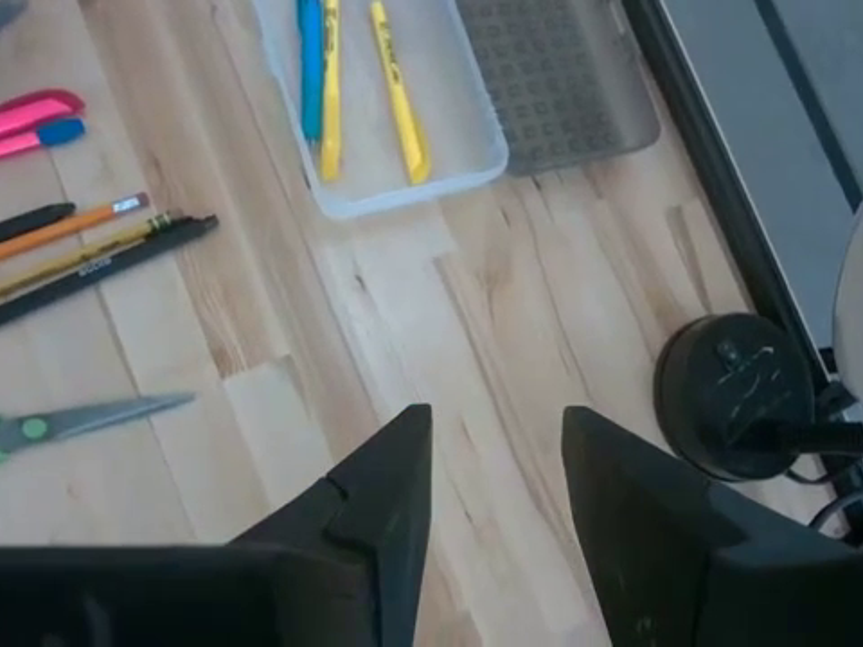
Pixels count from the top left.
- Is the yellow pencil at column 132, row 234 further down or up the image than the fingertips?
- up
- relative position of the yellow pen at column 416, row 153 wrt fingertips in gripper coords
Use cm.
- left: 3.1 cm, up: 2.6 cm, forward: 32.1 cm
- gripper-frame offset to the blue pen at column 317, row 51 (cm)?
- left: 9.7 cm, up: 9.2 cm, forward: 33.5 cm
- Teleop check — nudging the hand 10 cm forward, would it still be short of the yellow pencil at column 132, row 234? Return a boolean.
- true
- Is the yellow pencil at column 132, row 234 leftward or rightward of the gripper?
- left
